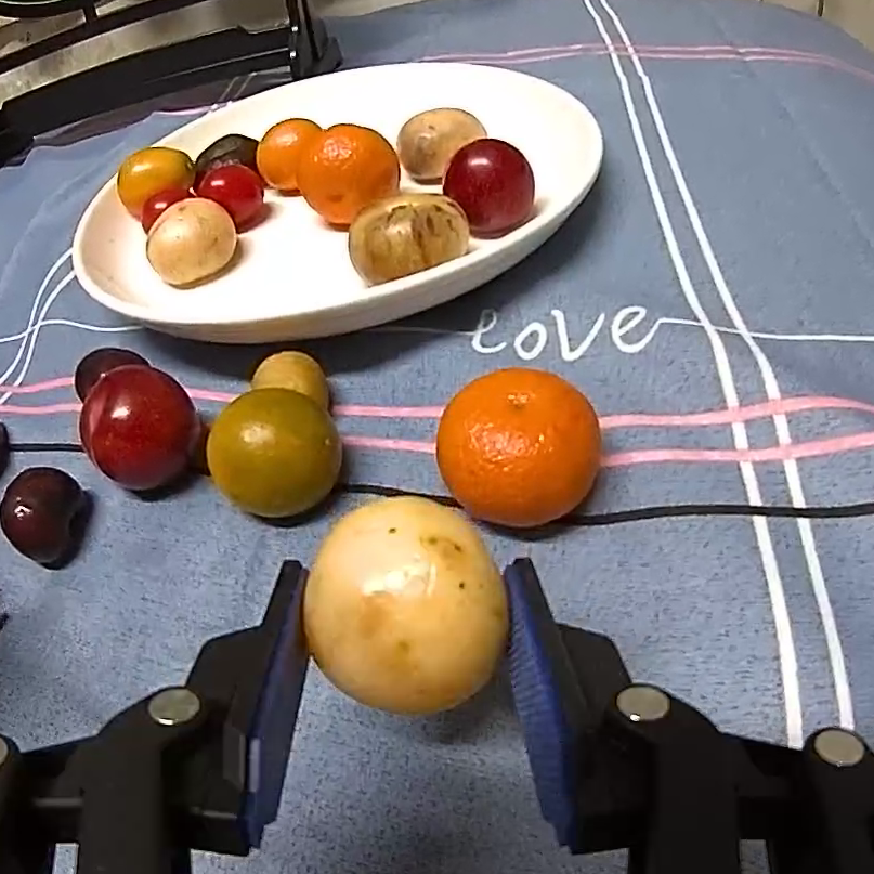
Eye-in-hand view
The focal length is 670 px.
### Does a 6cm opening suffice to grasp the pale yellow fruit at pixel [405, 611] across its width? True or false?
true

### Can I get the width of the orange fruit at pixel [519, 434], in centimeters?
4cm

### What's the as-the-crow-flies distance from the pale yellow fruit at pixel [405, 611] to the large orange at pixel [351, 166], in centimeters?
22cm

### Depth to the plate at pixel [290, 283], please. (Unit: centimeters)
27cm

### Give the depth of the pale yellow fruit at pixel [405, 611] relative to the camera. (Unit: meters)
0.10m

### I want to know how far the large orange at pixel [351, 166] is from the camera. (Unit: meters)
0.27m

